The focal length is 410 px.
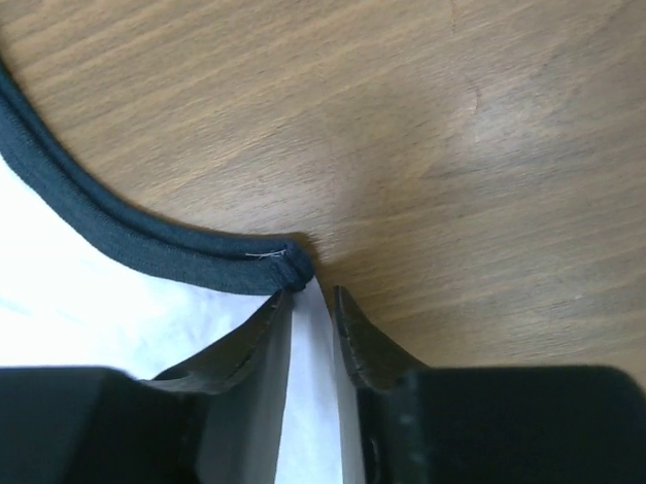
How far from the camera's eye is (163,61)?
0.492 ft

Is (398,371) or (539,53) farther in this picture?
(539,53)

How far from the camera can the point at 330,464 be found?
0.558ft

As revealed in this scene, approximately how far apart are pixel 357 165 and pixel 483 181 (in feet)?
0.142

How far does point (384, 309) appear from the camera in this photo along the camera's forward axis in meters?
0.153

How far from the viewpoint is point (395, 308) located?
152 millimetres

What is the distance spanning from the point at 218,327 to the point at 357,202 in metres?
0.078

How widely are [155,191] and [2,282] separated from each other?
0.092 metres

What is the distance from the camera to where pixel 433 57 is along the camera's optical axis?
0.433 feet

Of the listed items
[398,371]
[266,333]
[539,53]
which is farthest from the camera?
[539,53]

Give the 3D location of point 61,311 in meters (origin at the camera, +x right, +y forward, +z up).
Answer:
(-0.118, 0.183, -0.031)

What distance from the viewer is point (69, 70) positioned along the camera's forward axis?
0.518ft

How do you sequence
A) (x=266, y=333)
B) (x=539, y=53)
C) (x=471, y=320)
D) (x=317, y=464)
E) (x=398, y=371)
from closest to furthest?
(x=398, y=371)
(x=266, y=333)
(x=539, y=53)
(x=471, y=320)
(x=317, y=464)

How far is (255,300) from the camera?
0.534ft

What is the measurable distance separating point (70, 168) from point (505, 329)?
0.180 meters

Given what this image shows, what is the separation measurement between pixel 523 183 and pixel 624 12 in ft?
0.183

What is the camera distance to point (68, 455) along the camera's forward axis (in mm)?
31

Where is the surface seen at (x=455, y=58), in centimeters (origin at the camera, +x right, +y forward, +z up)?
(4.3, 13.1, 5.9)

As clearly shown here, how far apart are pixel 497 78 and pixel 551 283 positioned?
2.81 inches

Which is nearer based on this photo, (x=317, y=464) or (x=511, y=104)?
(x=511, y=104)

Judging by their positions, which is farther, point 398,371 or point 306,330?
point 306,330

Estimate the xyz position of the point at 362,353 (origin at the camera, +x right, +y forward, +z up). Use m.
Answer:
(0.008, 0.086, -0.024)

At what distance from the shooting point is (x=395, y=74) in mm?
135
